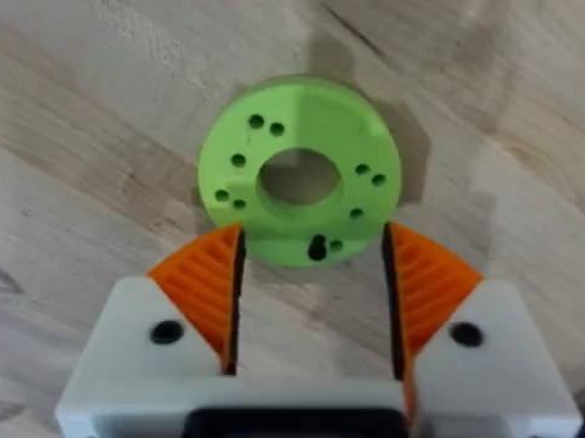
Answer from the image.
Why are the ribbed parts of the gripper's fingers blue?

They're actually orange, not blue.

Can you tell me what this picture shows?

A gripper with white and orange fingers is positioned over a wood-grained surface, near a green ring-shaped disc dotted with small holes.

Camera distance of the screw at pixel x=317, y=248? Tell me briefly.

Maybe 8.2 in.

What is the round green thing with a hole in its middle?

A ring-shaped disc with small holes

